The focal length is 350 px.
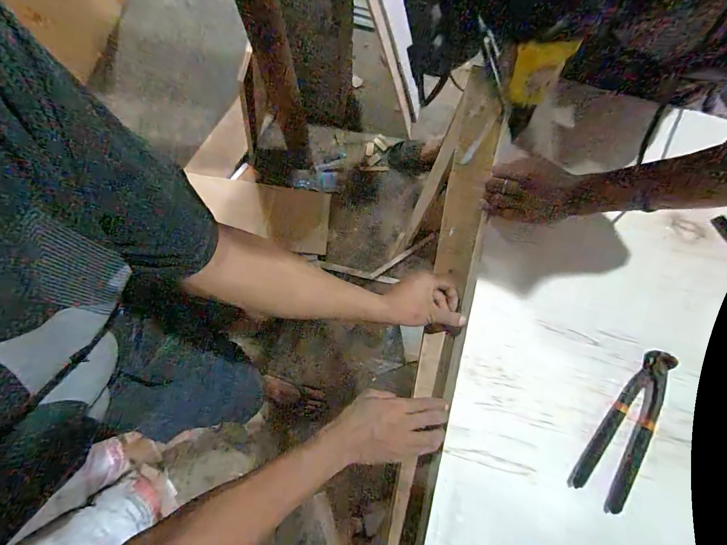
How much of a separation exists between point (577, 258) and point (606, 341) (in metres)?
0.124

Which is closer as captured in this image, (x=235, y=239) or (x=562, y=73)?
(x=235, y=239)

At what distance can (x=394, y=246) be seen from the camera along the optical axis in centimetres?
139.7

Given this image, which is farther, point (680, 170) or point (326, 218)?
point (326, 218)

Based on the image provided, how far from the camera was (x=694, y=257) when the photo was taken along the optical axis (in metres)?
0.533

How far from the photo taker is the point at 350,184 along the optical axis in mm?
1511

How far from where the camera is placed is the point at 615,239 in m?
0.530

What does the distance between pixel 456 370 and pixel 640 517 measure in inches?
11.56

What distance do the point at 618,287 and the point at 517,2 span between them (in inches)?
16.06

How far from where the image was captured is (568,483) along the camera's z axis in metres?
0.464

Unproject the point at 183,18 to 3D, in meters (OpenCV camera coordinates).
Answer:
(-0.824, -1.165, 1.609)

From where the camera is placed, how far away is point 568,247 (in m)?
0.523

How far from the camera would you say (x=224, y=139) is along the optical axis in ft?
4.585

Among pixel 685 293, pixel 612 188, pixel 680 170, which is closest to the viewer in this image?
pixel 680 170

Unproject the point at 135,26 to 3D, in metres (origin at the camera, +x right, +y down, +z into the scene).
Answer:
(-0.997, -1.073, 1.534)

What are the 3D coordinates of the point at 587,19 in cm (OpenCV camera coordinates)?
(22.2, -25.1, 34.8)

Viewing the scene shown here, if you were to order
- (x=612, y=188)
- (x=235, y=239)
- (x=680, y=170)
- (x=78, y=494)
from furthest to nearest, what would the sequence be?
(x=78, y=494)
(x=612, y=188)
(x=680, y=170)
(x=235, y=239)

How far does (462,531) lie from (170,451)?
1.154 meters

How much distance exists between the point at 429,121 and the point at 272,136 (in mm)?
677

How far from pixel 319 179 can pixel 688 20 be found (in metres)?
1.226

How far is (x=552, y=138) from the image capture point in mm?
594

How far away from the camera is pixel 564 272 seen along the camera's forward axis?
52.3cm

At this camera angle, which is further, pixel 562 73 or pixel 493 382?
pixel 493 382
